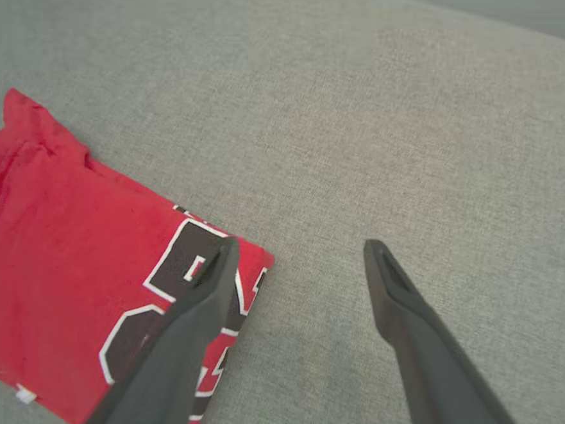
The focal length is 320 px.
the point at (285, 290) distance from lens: 19.5 cm
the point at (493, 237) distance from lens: 19.6 cm
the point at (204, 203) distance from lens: 21.7 cm
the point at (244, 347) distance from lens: 18.8 cm
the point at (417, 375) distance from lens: 6.6 cm
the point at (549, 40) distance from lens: 26.1 cm
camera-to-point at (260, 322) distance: 19.1 cm
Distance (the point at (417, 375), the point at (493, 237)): 16.9 cm
